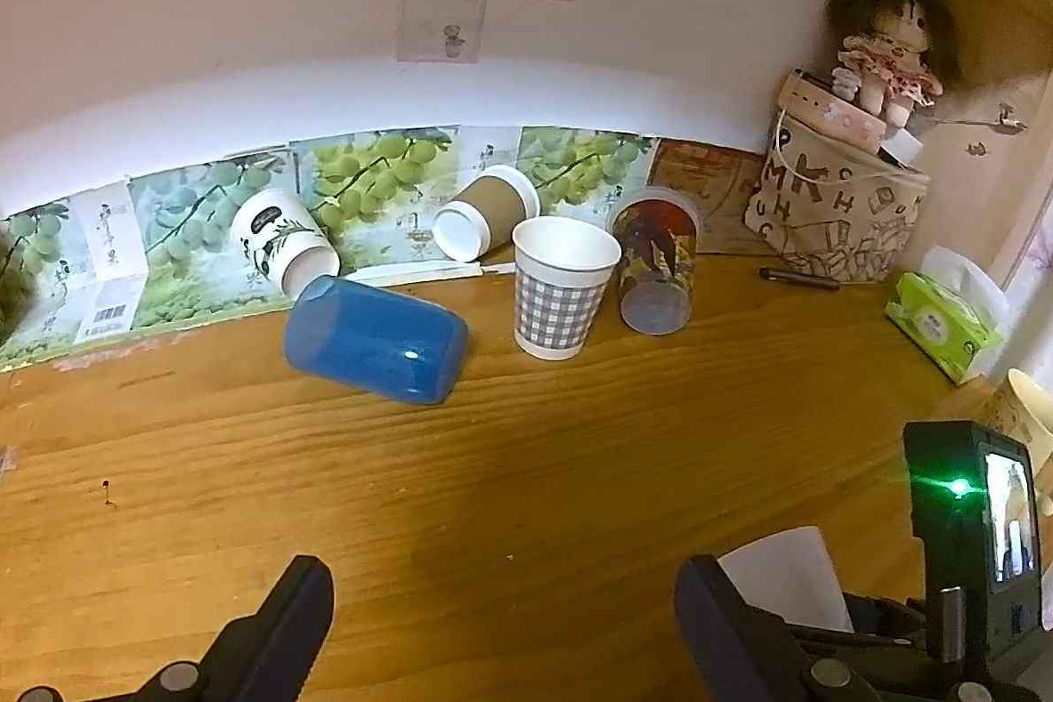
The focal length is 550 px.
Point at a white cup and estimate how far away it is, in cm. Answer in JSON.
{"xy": [568, 258], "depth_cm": 34.4}
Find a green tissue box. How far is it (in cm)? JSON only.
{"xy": [943, 326], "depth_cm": 43.2}
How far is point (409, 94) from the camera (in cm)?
40.1
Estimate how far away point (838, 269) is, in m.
0.52
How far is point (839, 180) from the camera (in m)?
0.45
